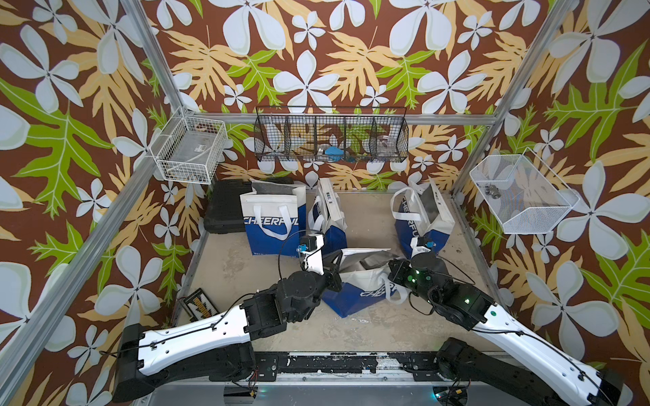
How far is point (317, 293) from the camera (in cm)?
54.7
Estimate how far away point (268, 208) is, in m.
0.842
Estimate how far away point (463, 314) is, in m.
0.501
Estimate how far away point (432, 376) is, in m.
0.741
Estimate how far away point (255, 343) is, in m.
0.807
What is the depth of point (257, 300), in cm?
51.1
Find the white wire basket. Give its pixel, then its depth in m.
(190, 155), 0.858 m
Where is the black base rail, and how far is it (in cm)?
(267, 366), 75.7 cm
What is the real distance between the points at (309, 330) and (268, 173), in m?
0.723
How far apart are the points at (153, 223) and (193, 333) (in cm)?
50.5
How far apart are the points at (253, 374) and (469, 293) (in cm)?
64.0
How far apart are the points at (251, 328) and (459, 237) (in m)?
0.950
